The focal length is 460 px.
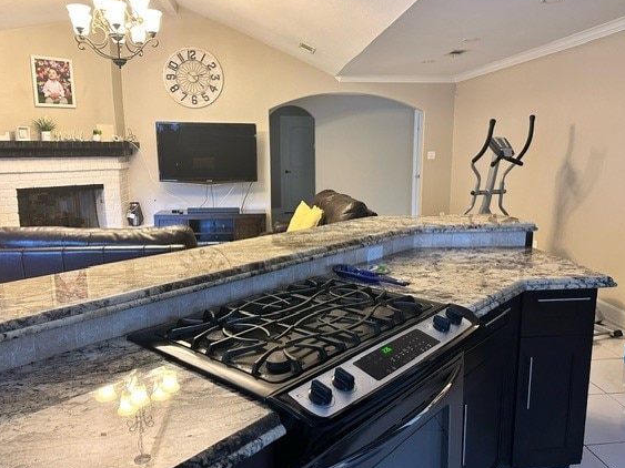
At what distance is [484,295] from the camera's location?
1.55 metres

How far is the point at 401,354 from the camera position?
3.60ft

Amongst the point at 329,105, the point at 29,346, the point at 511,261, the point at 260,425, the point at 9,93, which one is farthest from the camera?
the point at 329,105

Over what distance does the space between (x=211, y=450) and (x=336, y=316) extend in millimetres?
601

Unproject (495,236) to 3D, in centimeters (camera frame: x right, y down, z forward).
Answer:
(93, 1, 233)

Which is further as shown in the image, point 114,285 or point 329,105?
point 329,105

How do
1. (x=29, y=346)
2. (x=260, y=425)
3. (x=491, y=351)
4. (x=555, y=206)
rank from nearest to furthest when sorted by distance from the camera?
(x=260, y=425) < (x=29, y=346) < (x=491, y=351) < (x=555, y=206)

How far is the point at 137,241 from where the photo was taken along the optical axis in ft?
8.04

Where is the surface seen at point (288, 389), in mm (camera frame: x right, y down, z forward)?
(-46, 298, 890)

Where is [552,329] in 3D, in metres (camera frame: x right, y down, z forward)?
(0.92, 0.37, 1.77)

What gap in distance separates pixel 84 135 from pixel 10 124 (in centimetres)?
76

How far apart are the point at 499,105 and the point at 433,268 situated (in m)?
3.83

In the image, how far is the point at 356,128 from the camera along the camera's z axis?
295 inches

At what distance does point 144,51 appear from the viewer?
5722 millimetres

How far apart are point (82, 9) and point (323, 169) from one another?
15.6ft

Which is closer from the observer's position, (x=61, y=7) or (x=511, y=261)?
(x=511, y=261)

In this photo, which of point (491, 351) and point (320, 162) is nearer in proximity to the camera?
point (491, 351)

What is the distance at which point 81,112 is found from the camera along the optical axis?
17.9 feet

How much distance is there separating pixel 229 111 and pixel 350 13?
2834mm

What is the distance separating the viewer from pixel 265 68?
19.3 ft

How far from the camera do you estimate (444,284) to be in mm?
1691

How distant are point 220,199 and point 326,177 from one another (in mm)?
2133

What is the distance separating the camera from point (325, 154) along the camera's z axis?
7.58m
